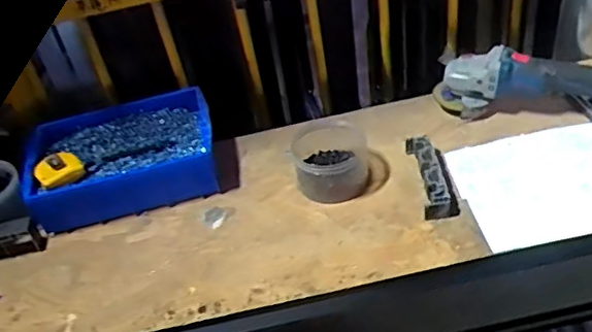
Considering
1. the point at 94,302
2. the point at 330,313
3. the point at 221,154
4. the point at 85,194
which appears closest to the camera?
the point at 330,313

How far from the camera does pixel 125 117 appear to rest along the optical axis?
1070 millimetres

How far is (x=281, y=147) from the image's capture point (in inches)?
41.11

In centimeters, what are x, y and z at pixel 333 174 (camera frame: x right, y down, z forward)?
(5.7, 1.3, 93.7)

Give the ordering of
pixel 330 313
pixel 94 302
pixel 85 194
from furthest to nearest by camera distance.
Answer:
pixel 85 194
pixel 94 302
pixel 330 313

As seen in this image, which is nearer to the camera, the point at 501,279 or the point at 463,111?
the point at 501,279

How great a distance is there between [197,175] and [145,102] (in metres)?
0.193

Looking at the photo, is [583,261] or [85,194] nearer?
[583,261]

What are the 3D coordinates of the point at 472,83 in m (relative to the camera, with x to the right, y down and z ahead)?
(0.294, -0.138, 1.021)

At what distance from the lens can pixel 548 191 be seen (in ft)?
3.072

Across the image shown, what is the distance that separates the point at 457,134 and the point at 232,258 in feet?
1.441

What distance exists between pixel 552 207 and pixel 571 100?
0.228 m

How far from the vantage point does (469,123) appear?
105.8cm

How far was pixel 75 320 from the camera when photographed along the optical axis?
828mm

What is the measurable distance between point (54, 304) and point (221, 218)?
0.878 feet

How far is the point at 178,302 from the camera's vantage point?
0.830m

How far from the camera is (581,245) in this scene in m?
0.812

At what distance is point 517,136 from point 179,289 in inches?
23.43

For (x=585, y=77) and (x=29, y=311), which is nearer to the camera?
(x=29, y=311)

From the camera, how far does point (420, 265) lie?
0.841 metres

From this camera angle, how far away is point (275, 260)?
0.874 m

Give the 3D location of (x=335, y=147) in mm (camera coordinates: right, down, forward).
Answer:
(66, -30, 1018)

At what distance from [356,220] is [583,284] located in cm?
31.7
